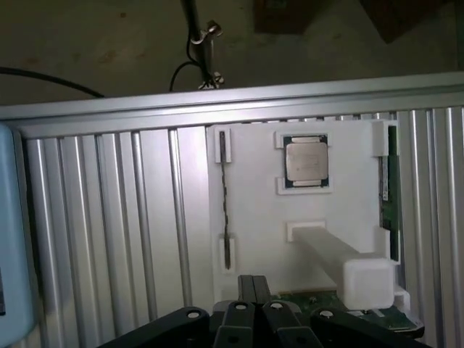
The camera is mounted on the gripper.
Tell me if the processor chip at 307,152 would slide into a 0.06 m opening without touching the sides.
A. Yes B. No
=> A
